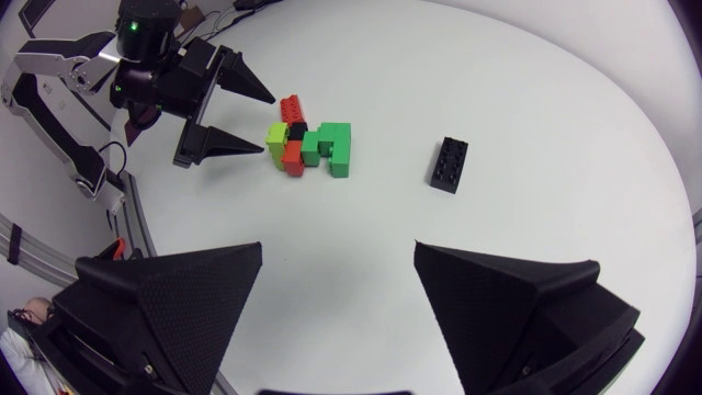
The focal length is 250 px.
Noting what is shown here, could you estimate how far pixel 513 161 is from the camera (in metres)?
0.261

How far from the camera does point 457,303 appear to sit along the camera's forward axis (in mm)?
75

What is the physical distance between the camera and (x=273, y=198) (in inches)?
12.62

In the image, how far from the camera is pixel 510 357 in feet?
0.139

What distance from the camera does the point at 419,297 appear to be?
0.722 ft

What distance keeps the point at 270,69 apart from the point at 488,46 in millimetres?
468

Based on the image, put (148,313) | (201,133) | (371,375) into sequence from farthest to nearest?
(201,133), (371,375), (148,313)

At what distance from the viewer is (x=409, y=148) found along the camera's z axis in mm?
308

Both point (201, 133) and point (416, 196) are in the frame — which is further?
point (416, 196)

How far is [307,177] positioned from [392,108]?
0.158 meters

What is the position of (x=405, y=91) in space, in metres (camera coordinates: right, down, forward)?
(0.099, -0.145, 0.361)

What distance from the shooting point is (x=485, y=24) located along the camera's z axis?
0.428m

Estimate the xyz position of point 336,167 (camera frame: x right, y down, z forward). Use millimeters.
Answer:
(-6, -20, 289)

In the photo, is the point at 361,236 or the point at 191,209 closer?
the point at 361,236

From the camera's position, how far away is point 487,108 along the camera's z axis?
0.310 metres

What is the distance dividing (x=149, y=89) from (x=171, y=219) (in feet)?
0.791

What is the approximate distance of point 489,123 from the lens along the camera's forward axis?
0.972ft

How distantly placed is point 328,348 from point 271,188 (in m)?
0.214

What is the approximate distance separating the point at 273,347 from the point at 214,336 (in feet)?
0.666

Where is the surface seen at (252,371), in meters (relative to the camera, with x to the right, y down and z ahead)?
(-0.101, 0.212, 0.212)

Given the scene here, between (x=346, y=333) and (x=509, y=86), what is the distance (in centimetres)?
42.7

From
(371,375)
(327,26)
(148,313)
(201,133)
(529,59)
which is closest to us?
(148,313)

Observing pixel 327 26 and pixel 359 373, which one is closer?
pixel 359 373
